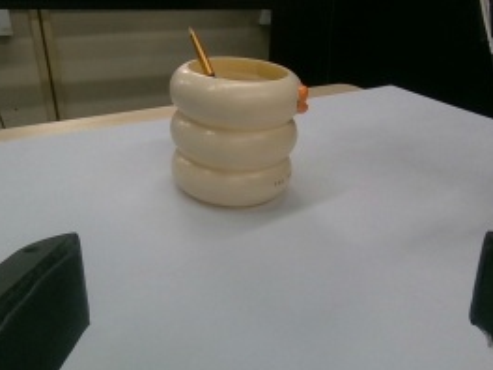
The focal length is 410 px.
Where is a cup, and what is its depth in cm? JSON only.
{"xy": [232, 120], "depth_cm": 28.1}
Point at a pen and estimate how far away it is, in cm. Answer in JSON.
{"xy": [195, 38], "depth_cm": 32.0}
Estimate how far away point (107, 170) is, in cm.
36.7
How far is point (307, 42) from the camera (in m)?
1.470
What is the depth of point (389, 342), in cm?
22.1
